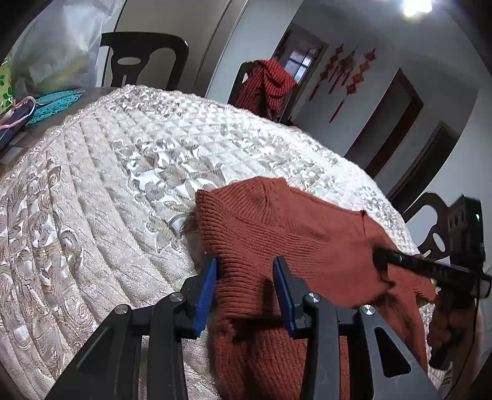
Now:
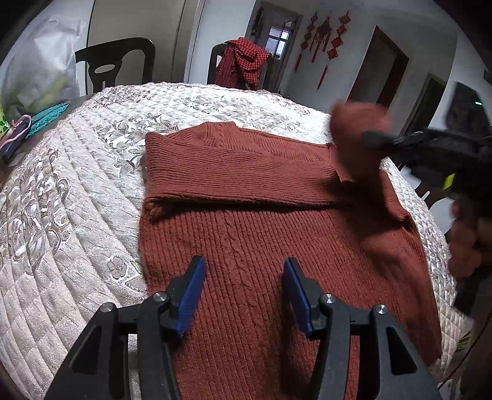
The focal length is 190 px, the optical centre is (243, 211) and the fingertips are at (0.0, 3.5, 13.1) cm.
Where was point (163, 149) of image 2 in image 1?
[226, 226]
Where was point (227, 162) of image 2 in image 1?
[293, 255]
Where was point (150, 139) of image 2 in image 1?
[206, 204]
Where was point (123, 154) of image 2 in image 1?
[156, 207]
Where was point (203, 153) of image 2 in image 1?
[268, 239]
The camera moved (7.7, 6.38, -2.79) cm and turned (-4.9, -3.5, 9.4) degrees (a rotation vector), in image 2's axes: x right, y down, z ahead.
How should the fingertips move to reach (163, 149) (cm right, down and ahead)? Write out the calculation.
Same point in image 1: (226, 226)
Lens distortion: too large to triangulate
Depth by eye ≈ 17.3 cm
Right of the camera ≈ -8.1 cm
Down from the camera ≈ -6.3 cm
From the fingertips = (right, down, depth) - fingertips = (-8.1, -6.3, 17.3) - (0.0, 3.5, 13.1) = (-8.1, -9.8, 4.2) cm
Between the fingers? no
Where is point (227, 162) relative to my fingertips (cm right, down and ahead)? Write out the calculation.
Same point in image 1: (293, 255)
Lens distortion: small
Without the rotation = (293, 255) rotated by (4.9, 3.5, -9.4) degrees = (310, 229)
Shift in x = 310 - 227 = 83 px
Pixels from centre = 310 - 243 = 67 px
Depth = (focal length × move right - pixels from centre × move ahead) / shift = (190 × 7.7 - 67 × (-2.79)) / 83 = (1463 - (-186.93)) / 83 = 1649.93 / 83 = 19.9 cm
Right of the camera ≈ -1.7 cm
Down from the camera ≈ -5.3 cm
From the fingertips = (right, down, depth) - fingertips = (-1.7, -5.3, 19.9) - (0.0, 3.5, 13.1) = (-1.7, -8.8, 6.8) cm
Between the fingers? no
